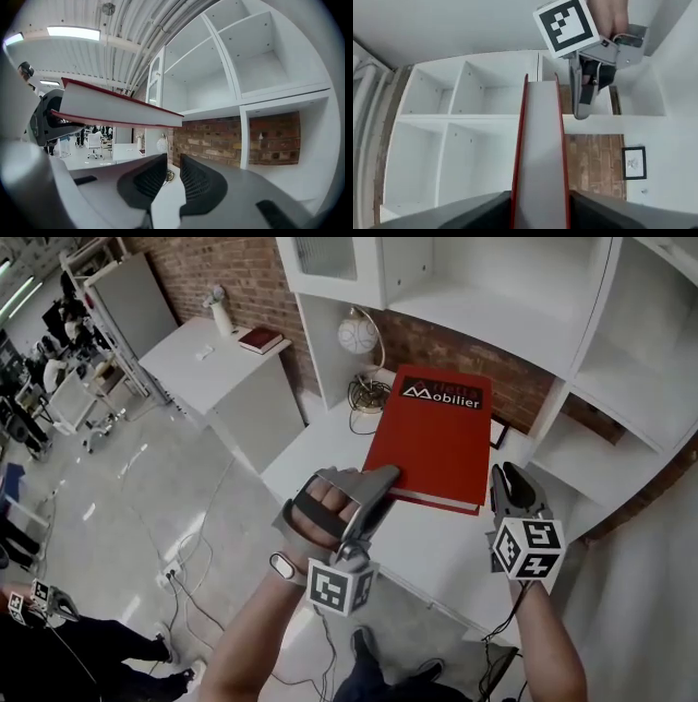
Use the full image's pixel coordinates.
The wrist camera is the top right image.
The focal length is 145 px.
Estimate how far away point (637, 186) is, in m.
0.574
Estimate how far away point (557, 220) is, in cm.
8.0
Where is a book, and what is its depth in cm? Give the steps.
Location: (541, 191)
Endpoints: (513, 179), (568, 181)
Size in pixels = sqrt((568 - 513)^2 + (181 - 179)^2) = 55 px
Physical size ≈ 3.8 cm
Depth = focal length * physical size / size in pixels = 145 * 3.8 / 55 = 10.0 cm
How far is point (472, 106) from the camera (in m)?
0.672
